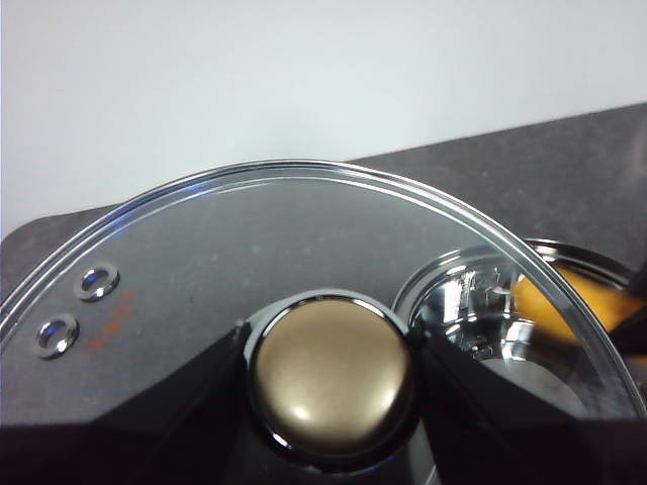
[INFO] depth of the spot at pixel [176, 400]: 0.087 meters
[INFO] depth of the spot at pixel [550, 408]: 0.082 meters
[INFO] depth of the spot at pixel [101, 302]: 0.178 meters
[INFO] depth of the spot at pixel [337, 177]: 0.216 meters
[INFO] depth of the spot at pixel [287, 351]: 0.107 meters
